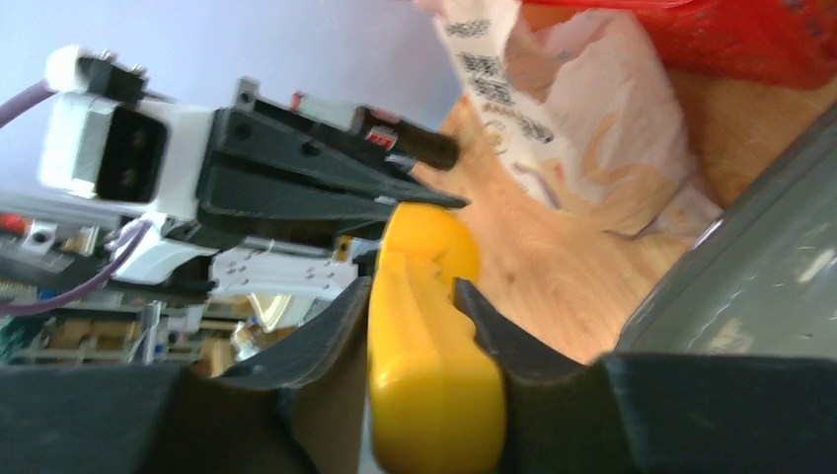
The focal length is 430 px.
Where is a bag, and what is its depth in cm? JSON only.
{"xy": [568, 88], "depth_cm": 28.7}
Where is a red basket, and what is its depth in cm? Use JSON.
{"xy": [762, 41], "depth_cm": 26.5}
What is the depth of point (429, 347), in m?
0.08
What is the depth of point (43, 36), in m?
0.58
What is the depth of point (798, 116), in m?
0.35
